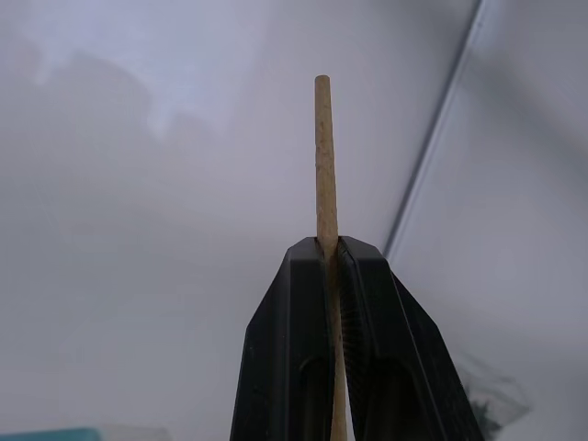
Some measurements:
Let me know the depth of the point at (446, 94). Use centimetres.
68.2
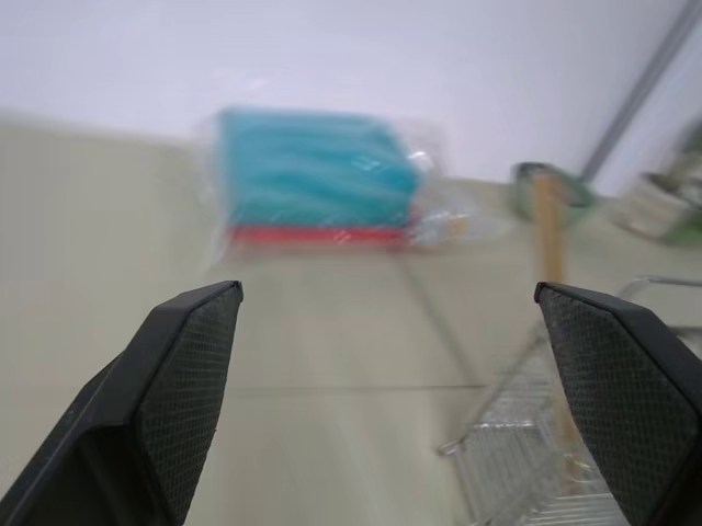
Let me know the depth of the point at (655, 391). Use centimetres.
6.3
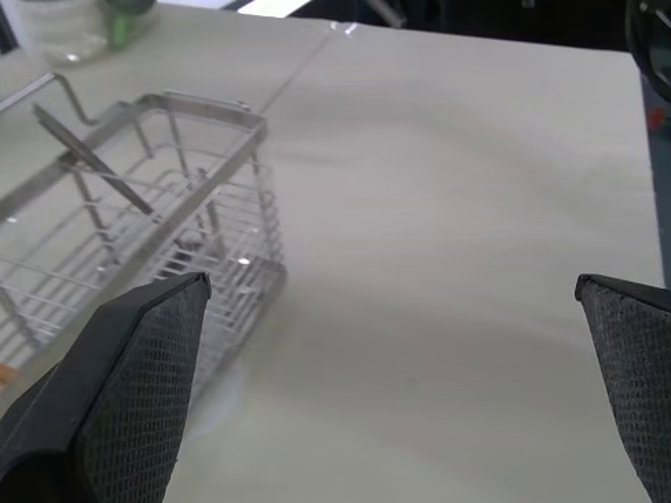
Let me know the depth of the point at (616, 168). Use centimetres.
48.1
